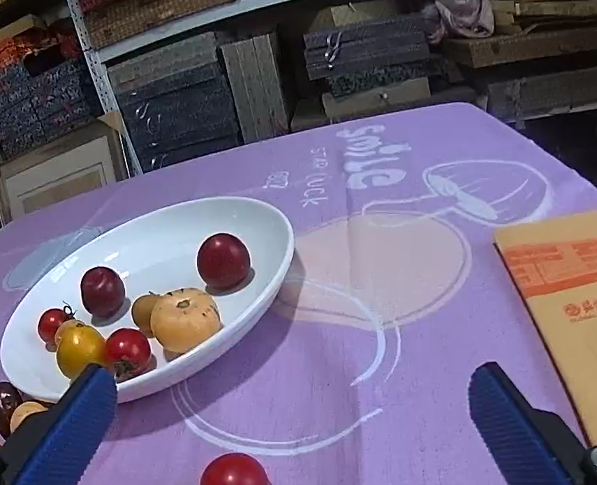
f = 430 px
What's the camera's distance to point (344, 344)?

10.0 in.

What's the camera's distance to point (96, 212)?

24.7 in.

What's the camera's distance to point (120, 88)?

52.8 in.

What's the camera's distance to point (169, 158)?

57.2 in.

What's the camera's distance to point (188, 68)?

51.5 in.

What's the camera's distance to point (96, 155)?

52.6 in.

